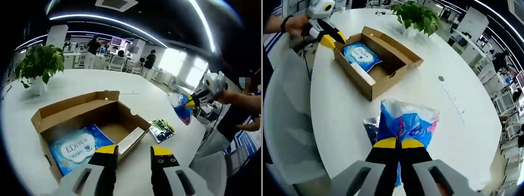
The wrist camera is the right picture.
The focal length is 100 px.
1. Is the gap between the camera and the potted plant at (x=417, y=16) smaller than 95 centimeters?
Yes.
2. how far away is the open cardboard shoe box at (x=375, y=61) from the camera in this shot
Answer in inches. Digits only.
14
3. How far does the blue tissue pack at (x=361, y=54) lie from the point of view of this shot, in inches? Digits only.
15
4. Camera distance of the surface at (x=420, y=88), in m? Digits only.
0.39
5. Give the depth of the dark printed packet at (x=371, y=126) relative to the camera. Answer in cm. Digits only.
28
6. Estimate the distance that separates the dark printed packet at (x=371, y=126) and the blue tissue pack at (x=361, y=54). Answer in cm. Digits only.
29
